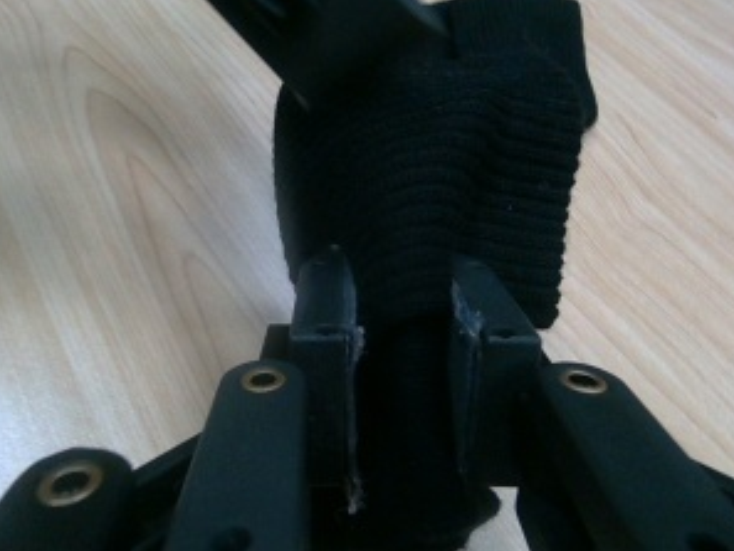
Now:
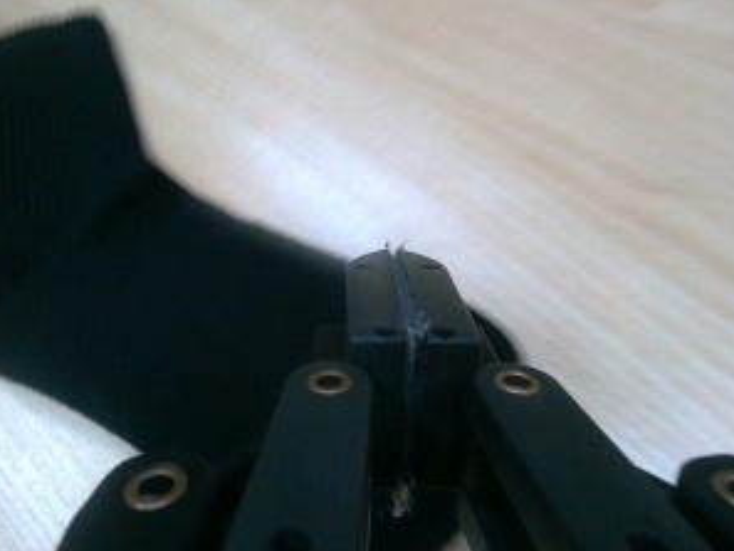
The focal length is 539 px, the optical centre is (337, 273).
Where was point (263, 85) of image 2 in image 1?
hidden
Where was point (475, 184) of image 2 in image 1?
hidden
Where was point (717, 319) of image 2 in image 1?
out of view
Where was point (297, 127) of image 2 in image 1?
hidden
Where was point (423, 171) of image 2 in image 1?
hidden
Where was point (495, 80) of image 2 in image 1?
[696, 385]
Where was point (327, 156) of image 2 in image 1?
hidden
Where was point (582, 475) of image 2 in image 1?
on the gripper
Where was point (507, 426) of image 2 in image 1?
on the gripper
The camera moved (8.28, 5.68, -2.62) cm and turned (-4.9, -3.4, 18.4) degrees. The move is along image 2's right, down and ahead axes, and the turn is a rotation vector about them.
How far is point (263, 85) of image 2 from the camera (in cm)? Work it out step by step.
Same point in image 1: hidden, so can't triangulate
Estimated depth: about 21.7 cm
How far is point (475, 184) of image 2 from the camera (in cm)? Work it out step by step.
Same point in image 1: hidden, so can't triangulate
Estimated depth: about 19.1 cm
